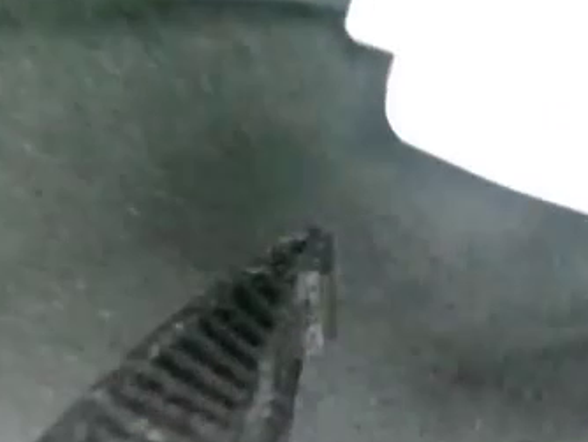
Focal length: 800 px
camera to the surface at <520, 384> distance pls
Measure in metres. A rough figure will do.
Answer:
0.14 metres
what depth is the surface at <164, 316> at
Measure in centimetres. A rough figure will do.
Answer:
14 centimetres
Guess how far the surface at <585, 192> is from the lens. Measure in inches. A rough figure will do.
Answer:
4 inches
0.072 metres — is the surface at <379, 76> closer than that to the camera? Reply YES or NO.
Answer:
NO
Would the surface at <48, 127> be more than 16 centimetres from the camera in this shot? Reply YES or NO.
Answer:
NO
